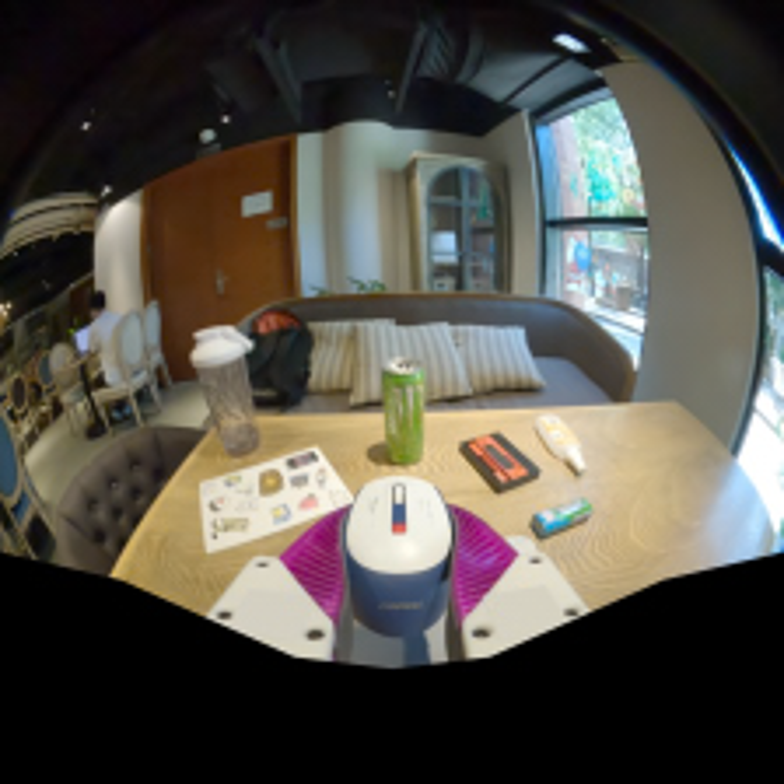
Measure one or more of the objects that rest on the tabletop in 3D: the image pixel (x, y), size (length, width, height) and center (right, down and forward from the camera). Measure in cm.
green blue battery pack: [547, 523], [8.5, 2.8, 2.1], [21.4, 16.1, 31.6] cm

